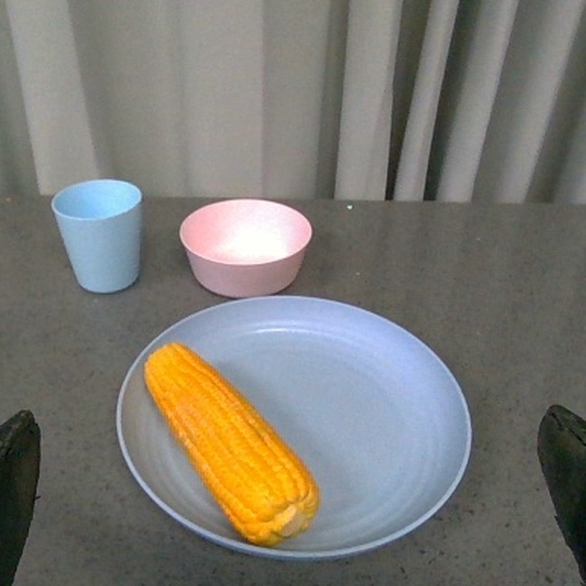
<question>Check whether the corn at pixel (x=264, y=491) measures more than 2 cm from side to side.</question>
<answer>yes</answer>
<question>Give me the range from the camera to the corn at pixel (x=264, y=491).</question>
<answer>31.5 cm</answer>
